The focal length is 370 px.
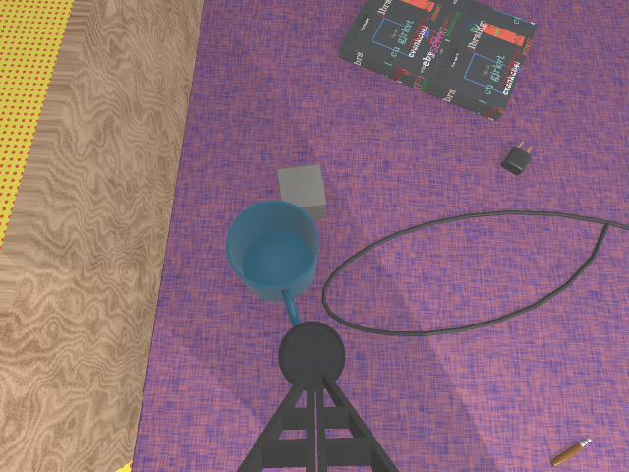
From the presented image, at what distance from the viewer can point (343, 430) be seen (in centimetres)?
39.5

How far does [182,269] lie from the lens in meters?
0.44

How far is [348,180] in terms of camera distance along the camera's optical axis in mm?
483

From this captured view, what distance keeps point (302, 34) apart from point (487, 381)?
524 mm

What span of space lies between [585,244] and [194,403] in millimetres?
502

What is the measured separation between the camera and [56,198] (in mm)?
349

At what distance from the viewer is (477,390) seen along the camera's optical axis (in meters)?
0.41

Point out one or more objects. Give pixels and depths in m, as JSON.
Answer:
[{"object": "book", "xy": [442, 49], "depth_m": 0.520}, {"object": "can", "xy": [312, 351], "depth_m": 0.290}, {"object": "mug", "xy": [274, 252], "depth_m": 0.447}, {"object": "charger", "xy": [516, 160], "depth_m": 0.479}, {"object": "cube", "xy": [304, 189], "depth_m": 0.421}, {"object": "plug", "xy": [569, 452], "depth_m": 0.388}]

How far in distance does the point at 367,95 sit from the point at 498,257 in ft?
0.91

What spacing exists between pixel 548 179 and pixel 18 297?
59.7 centimetres

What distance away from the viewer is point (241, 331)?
42.2cm

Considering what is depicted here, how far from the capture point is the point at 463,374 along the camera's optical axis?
1.362 ft

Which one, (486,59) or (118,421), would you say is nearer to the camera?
(118,421)

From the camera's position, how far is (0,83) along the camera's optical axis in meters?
1.42

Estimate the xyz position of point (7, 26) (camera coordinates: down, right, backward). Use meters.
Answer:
(-0.847, -1.239, -1.500)

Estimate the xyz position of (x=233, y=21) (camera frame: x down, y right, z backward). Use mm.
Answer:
(-321, -121, -556)

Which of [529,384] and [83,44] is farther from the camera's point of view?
[529,384]

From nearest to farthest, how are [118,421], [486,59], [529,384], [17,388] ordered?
[17,388] → [529,384] → [118,421] → [486,59]
